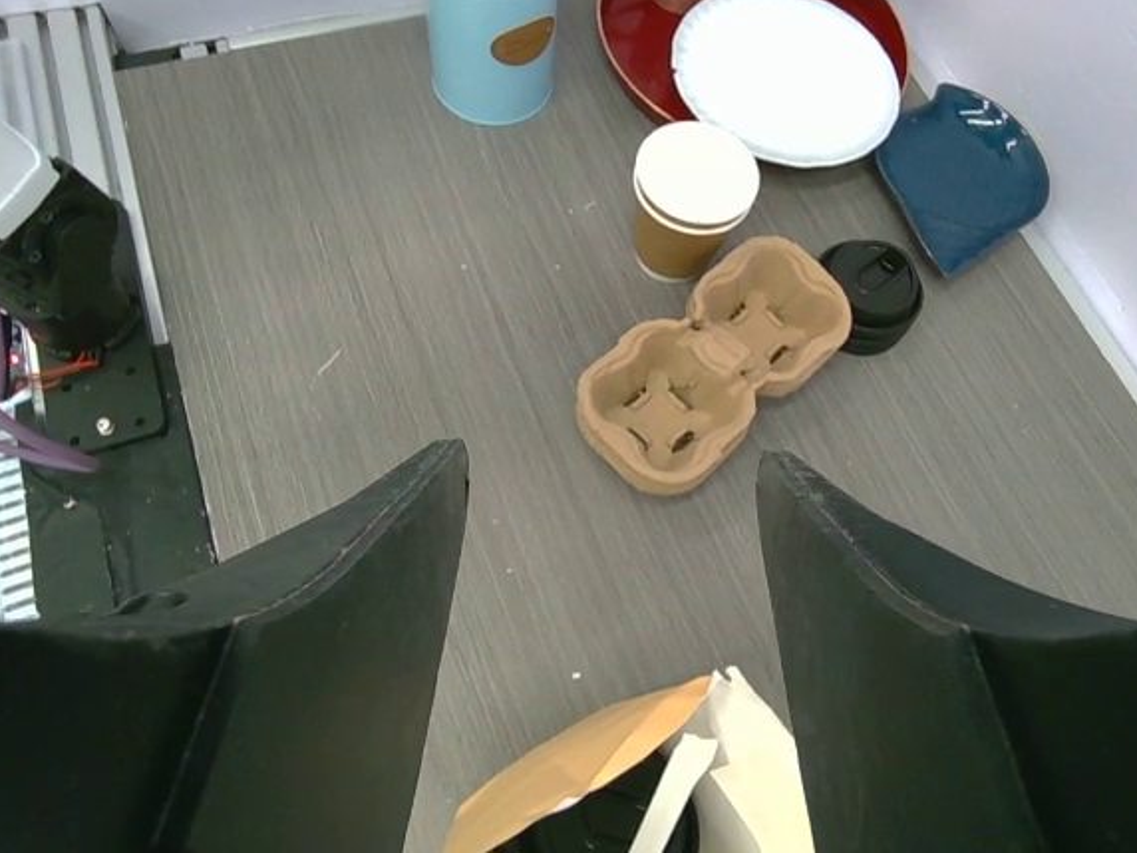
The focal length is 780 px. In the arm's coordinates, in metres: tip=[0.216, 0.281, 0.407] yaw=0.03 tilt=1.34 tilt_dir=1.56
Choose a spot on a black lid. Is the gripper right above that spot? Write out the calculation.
Black lid: at (601, 824)
Spot straight below the gripper: (528, 676)
Gap right in the picture ≈ 0.031 m
Gap up in the picture ≈ -0.075 m
Picture right, in the arm's axes = (cos(yaw), sin(yaw)) = (cos(0.03), sin(0.03)) = (1.000, 0.030)
Picture up, in the arm's axes = (-sin(yaw), cos(yaw)) = (-0.030, 1.000)
Move = gap right · picture right + gap up · picture up = 0.031 · (1.000, 0.030) + (-0.075) · (-0.030, 1.000) = (0.033, -0.074) m
Goal = tip + move = (0.216, 0.281) + (0.033, -0.074) = (0.249, 0.207) m
Distance to move = √(0.033² + (-0.074)²) = 0.081 m
Lined up (within 0.02 m)? 0.081 ≥ 0.02, so no
